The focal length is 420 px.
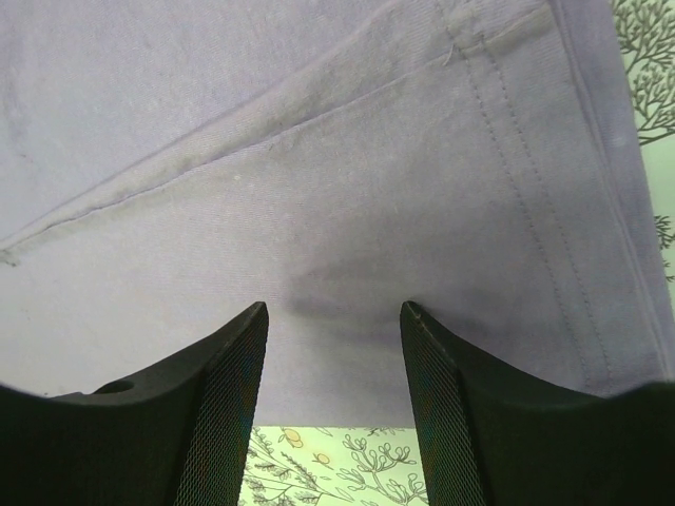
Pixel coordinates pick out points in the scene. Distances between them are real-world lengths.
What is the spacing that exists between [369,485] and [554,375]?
11.7cm

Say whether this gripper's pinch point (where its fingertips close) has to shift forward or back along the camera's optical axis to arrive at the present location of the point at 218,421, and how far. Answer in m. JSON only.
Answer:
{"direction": "back", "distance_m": 0.061}

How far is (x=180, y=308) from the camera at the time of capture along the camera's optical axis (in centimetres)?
20.8

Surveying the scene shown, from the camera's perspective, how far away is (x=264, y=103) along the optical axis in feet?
0.455

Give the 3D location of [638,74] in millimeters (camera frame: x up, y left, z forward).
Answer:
(43, -70, 95)

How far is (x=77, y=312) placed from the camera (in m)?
0.254

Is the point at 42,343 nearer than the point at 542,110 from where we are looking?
No

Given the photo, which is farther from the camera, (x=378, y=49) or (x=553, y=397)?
(x=378, y=49)

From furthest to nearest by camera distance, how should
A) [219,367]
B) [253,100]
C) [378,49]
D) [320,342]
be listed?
[320,342]
[253,100]
[378,49]
[219,367]

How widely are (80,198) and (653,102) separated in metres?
0.228

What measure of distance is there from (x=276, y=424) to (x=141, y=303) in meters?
0.097

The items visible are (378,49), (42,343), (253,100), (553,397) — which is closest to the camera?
(553,397)

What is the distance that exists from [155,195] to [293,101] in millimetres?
83

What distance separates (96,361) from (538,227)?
0.277 metres

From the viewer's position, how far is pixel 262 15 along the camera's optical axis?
126 mm

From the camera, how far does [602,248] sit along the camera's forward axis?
0.115 m

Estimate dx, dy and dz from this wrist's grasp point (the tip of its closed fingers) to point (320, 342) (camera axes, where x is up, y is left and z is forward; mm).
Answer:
(-17, 6, 28)

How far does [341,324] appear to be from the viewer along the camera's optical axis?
0.551 feet

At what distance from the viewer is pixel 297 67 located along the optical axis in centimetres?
12.8

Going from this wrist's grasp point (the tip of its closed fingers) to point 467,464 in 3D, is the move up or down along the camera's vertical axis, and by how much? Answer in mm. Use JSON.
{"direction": "down", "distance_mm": 17}

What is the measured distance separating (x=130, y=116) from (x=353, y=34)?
101mm

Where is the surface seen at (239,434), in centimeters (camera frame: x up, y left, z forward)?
(-4.6, 2.5, 10.7)

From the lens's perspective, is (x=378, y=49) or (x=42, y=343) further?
(x=42, y=343)

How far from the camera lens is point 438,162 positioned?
124 mm

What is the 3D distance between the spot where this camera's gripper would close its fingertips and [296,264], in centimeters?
2.6

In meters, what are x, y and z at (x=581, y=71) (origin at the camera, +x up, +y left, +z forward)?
(0.045, -0.059, 0.100)

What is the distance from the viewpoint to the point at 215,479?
8.6 centimetres
